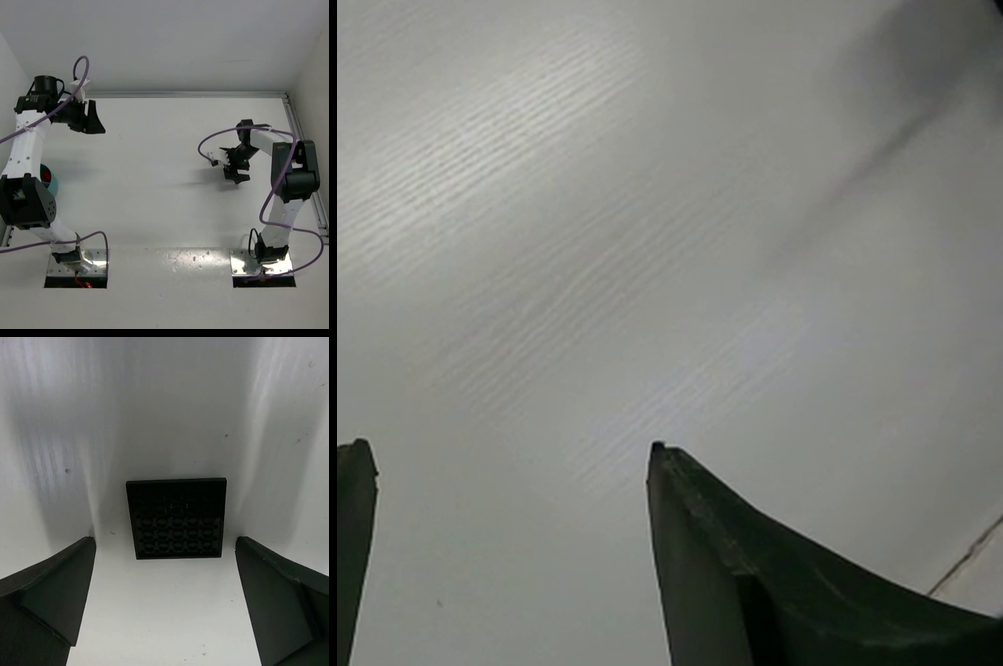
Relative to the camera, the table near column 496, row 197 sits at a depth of 15 inches.
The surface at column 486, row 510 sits 15 inches from the camera.
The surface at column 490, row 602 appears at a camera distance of 15 inches.
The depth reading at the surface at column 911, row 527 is 20 inches.
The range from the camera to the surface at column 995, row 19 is 21 inches.
